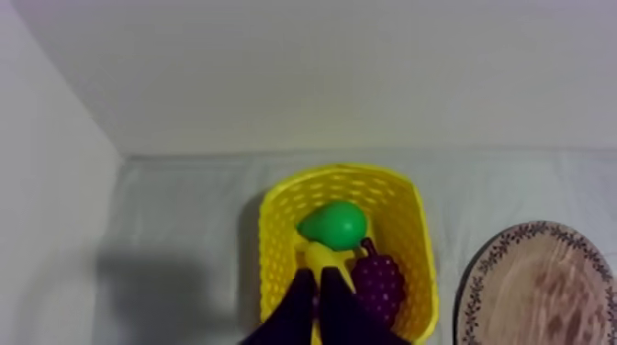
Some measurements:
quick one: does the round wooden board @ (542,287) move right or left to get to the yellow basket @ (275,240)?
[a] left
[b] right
[a]
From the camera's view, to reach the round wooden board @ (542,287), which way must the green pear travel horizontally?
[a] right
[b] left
[a]
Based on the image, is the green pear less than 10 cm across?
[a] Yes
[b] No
[a]
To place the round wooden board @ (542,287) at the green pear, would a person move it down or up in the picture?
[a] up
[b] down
[a]
